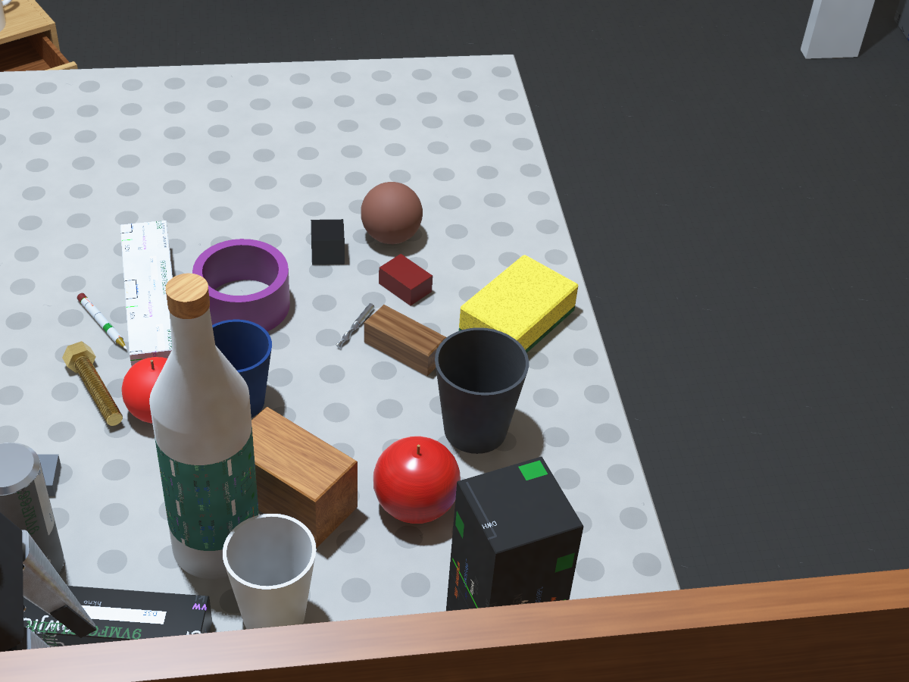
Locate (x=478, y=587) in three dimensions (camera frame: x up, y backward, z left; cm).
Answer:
(-18.5, -101.5, -1.8)

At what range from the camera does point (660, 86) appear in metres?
3.138

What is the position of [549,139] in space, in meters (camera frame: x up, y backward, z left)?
(0.441, -2.966, -0.209)

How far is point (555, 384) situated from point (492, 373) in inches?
3.46

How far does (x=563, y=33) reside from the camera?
10.748 ft

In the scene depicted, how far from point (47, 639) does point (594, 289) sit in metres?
1.705

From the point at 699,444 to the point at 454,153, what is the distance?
3.169ft

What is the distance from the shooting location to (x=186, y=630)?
1.067 m

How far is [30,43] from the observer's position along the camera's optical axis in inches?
98.41

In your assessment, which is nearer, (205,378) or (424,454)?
(205,378)

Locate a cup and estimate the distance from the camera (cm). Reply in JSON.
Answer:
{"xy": [479, 372], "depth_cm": 127.4}

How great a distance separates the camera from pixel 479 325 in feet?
4.412

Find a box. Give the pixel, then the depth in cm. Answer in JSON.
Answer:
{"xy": [147, 289], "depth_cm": 133.9}

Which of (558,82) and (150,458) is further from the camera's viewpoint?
(558,82)

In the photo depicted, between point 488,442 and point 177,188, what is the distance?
0.508 m

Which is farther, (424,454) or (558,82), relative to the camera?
(558,82)

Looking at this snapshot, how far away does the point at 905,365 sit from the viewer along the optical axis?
2.523 meters

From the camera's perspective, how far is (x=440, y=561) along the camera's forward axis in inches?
46.16

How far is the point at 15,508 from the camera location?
3.446ft
